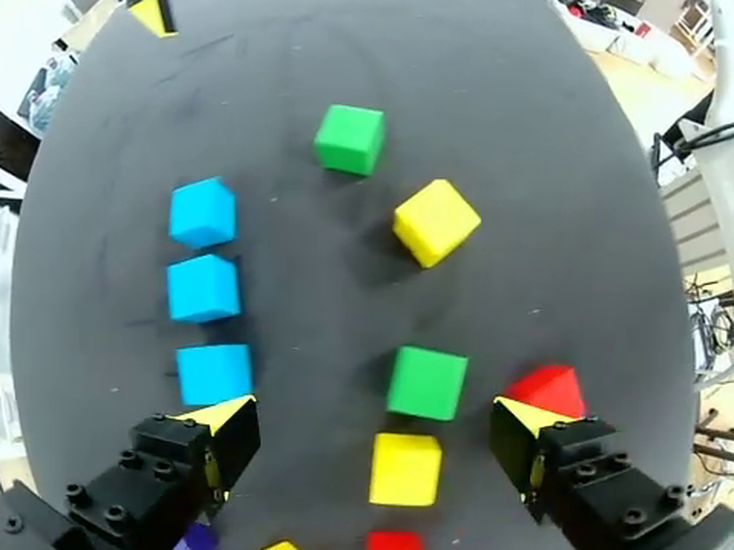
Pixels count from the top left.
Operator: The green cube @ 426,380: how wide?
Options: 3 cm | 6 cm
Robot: 3 cm
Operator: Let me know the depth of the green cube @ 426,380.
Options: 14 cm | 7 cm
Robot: 14 cm
